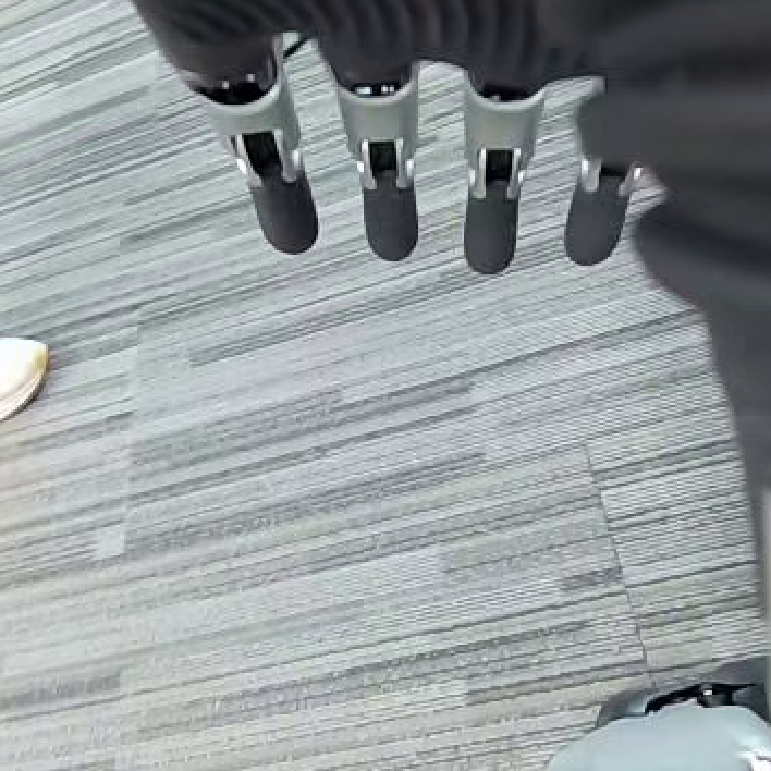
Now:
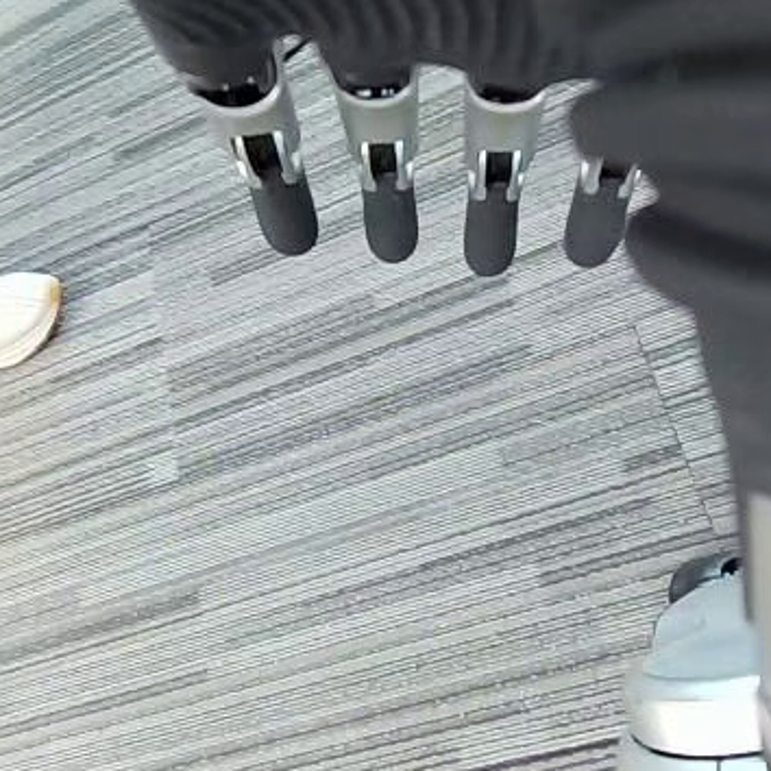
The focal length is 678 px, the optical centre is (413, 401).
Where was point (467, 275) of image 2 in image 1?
[430, 380]
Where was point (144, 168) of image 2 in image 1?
[148, 253]
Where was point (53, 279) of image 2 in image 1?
[42, 347]
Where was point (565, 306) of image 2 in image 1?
[521, 418]
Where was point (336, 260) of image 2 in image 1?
[312, 353]
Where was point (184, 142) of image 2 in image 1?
[188, 233]
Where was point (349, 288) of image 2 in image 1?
[319, 381]
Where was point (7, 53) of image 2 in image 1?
[43, 139]
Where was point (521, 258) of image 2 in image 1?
[483, 369]
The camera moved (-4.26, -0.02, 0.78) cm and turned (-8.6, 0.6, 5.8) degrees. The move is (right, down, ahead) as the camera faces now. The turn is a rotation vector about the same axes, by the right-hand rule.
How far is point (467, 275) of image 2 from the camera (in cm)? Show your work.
Match in image 1: (430, 380)
Lens distortion: small
With the camera's turn undone = (430, 380) rotated by (8.6, -0.6, -5.8) degrees = (416, 276)
Shift in x = 416 - 467 = -51 px
Pixels from centre = 416 - 413 = 3 px
Depth = (focal length * move right - pixels from centre * move ahead) / shift = (678 * (-4.26) - 3 * 0.78) / (-51) = (-2888.28 - 2.34) / (-51) = -2890.62 / (-51) = 56.7 cm
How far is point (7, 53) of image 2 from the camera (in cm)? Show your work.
Match in image 1: (43, 139)
Lens distortion: small
With the camera's turn undone = (43, 139) rotated by (8.6, -0.6, -5.8) degrees = (-24, 56)
Shift in x = -24 - 7 = -31 px
Pixels from centre = -24 - 413 = -437 px
Depth = (focal length * move right - pixels from centre * move ahead) / shift = (678 * (-4.26) - (-437) * 0.78) / (-31) = (-2888.28 - (-340.86)) / (-31) = -2547.42 / (-31) = 82.2 cm
